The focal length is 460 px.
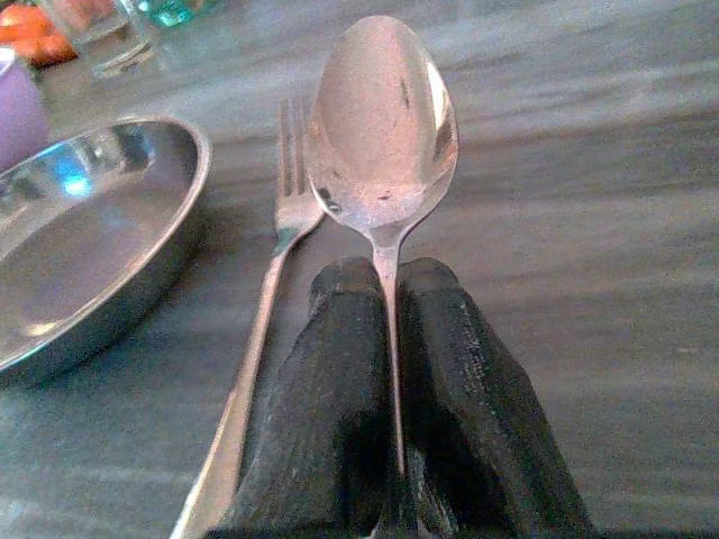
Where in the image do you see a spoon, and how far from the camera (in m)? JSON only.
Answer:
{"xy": [382, 122], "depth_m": 0.117}

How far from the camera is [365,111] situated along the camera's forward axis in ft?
0.388

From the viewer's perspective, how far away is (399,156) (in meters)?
0.115

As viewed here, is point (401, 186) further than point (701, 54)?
No

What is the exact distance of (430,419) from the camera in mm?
62

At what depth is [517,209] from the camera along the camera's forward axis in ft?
0.515

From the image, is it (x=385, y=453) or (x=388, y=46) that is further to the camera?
(x=388, y=46)

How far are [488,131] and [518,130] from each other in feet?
0.041

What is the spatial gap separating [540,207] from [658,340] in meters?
0.059

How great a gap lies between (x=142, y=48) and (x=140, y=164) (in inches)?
9.51

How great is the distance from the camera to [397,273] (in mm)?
103

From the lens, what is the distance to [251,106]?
28.4 cm

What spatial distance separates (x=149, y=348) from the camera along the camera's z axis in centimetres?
16.1

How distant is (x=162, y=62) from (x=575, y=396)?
1.440 feet

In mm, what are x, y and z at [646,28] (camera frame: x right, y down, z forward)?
(136, -110, 213)

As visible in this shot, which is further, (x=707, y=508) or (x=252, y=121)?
(x=252, y=121)

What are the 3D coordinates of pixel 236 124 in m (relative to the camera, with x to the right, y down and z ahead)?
(-0.072, -0.082, 0.269)

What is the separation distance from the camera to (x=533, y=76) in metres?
0.213
